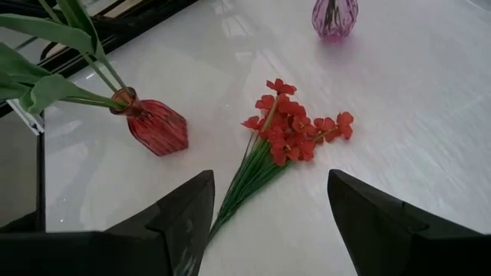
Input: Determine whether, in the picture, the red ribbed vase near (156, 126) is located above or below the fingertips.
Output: The red ribbed vase near (156, 126) appears above the fingertips in the picture.
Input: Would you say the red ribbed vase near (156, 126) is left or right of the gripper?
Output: I'd say left.
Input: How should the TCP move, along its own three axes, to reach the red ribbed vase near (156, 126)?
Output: Move the gripper 135 mm left, 44 mm down and 219 mm forward.
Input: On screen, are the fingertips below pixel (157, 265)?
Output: No.
